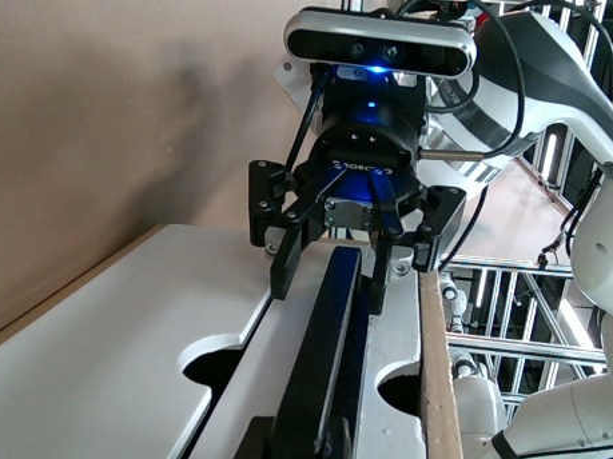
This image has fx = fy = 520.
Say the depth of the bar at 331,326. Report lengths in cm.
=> Depth: 19.5 centimeters.
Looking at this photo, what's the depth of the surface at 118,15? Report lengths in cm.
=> Approximately 32.8 centimeters.
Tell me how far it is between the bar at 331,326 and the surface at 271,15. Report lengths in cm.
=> The distance is about 59.1 centimeters.
